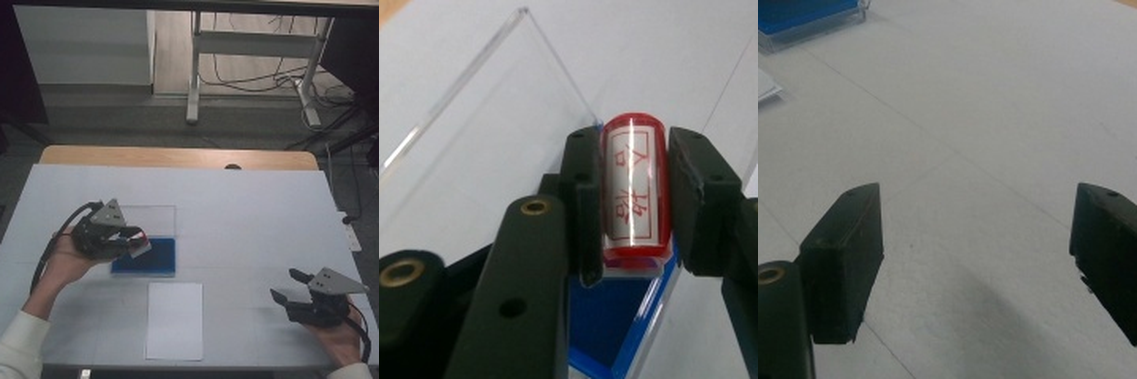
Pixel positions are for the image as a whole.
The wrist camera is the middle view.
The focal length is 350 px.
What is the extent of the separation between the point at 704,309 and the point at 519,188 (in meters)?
0.136

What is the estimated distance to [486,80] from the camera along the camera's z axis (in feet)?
0.924

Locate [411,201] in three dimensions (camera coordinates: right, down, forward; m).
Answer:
(-0.104, 0.008, 0.246)

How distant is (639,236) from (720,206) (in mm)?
27

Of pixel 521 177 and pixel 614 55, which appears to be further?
pixel 614 55

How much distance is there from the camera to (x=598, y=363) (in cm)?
16.8

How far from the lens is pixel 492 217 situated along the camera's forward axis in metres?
0.230

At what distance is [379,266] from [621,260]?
0.062 m

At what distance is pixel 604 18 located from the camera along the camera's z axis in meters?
0.292

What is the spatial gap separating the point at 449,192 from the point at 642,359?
0.161 m

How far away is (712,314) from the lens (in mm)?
181

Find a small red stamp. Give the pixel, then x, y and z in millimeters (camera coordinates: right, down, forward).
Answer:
[634, 185], at (20, -1, 102)

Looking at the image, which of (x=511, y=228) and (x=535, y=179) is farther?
(x=535, y=179)

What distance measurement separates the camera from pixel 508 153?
0.249 meters

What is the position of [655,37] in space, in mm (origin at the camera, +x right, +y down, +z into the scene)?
(71, -124, 274)

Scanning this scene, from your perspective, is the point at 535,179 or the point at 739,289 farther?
the point at 535,179

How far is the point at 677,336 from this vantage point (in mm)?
180

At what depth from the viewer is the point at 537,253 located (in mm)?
66
